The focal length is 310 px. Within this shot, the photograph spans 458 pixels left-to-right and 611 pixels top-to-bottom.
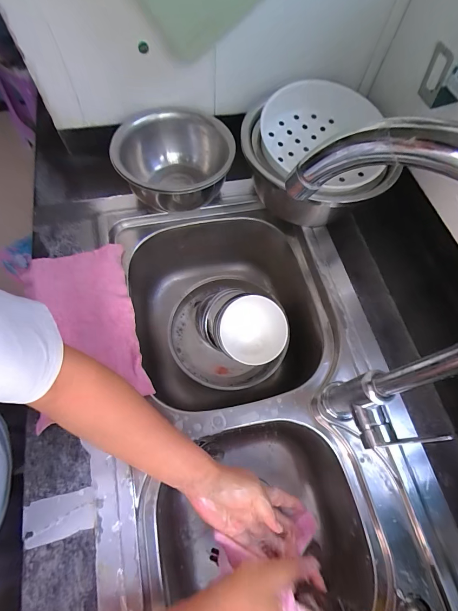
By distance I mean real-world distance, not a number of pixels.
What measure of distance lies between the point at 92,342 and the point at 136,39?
1.500ft

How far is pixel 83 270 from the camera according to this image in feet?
1.685

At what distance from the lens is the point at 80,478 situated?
40.4 centimetres

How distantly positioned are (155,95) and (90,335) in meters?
0.458

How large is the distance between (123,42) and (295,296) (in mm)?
581

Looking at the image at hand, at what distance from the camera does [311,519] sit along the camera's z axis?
0.432 m

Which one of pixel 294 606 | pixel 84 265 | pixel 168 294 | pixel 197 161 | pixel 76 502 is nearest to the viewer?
pixel 294 606

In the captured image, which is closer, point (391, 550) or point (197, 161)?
point (391, 550)

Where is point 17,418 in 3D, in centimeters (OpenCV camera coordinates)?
(-35.8, 19.1, 52.1)

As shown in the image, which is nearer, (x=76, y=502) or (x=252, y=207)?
(x=76, y=502)

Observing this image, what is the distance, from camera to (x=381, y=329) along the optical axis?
51.1 cm

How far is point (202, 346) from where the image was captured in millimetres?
629

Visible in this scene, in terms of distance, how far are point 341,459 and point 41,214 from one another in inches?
25.39

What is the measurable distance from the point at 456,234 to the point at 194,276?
20.44 inches

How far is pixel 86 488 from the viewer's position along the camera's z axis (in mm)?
400

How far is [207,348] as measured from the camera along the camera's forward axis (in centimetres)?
62.7

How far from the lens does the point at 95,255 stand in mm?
526

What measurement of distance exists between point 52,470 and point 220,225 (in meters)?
0.490

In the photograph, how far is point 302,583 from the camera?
1.093 ft

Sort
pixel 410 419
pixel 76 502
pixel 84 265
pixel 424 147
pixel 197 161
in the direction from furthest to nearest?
pixel 197 161 → pixel 84 265 → pixel 410 419 → pixel 76 502 → pixel 424 147

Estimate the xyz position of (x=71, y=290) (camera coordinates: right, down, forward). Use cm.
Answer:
(-25.6, -2.5, 50.3)

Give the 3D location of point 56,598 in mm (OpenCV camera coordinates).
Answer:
(-198, 337, 355)

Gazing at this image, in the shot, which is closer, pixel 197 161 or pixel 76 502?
pixel 76 502
